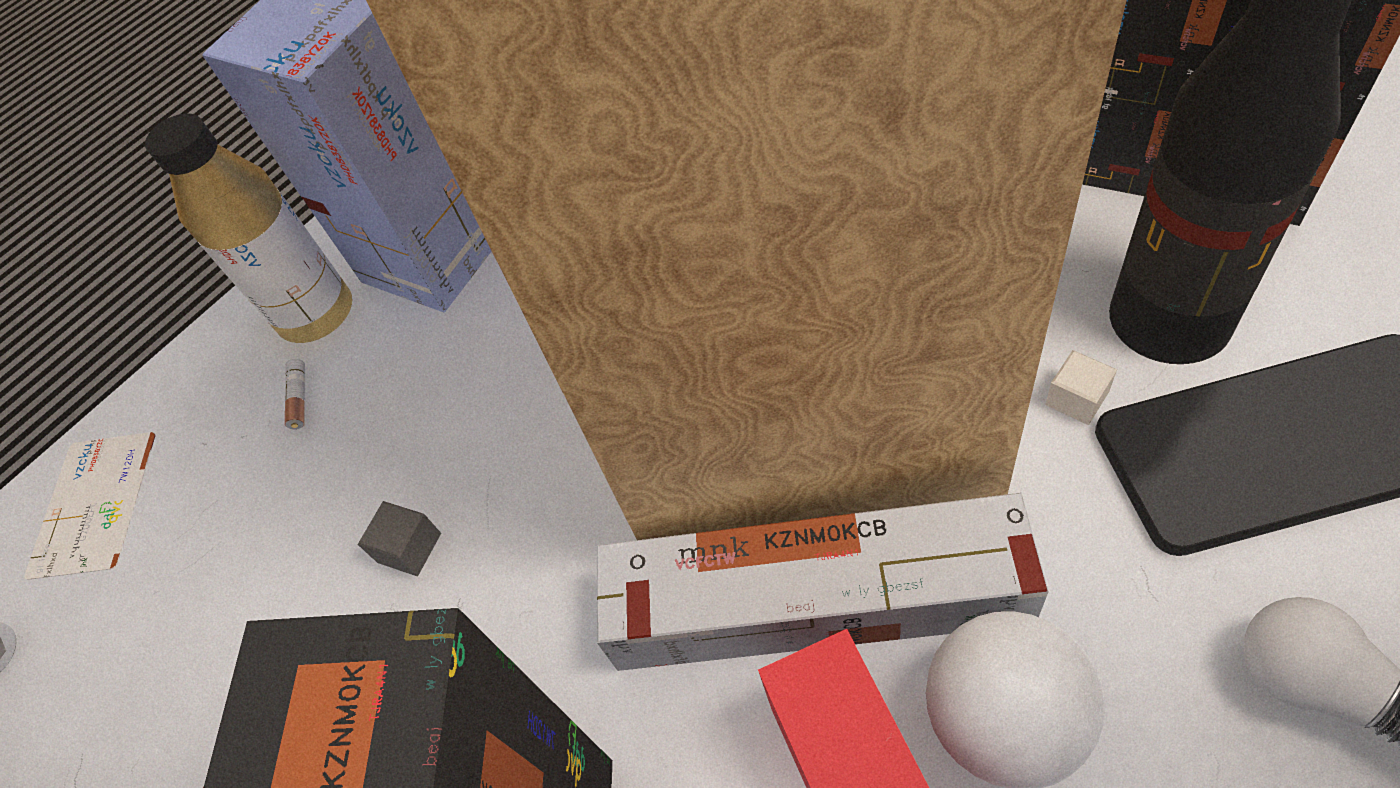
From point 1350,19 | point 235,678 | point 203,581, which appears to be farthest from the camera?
point 203,581

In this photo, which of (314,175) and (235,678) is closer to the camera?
(235,678)

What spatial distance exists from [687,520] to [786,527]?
0.146 feet

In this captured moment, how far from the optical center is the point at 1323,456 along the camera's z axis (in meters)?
0.44

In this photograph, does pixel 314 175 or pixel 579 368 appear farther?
pixel 314 175

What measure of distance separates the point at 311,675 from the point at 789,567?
21.1 centimetres

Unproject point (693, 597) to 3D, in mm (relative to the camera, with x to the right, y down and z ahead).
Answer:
(-3, 88, 416)

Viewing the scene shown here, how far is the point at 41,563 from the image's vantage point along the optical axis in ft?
1.73

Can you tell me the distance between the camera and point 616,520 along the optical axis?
1.603ft

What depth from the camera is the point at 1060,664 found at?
35.6 centimetres

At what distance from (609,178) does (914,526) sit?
22.7 centimetres

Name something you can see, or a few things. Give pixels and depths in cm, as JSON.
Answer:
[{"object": "block", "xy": [400, 538], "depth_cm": 47.3}, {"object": "cube", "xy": [1080, 387], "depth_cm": 46.3}]

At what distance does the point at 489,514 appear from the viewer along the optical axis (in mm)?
502

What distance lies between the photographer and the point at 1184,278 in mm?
438

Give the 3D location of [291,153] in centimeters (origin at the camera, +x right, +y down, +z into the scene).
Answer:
(-21.3, -12.5, 50.5)

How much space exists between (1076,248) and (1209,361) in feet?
0.31

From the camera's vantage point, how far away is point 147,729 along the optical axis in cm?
46.6

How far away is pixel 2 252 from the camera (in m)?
1.86
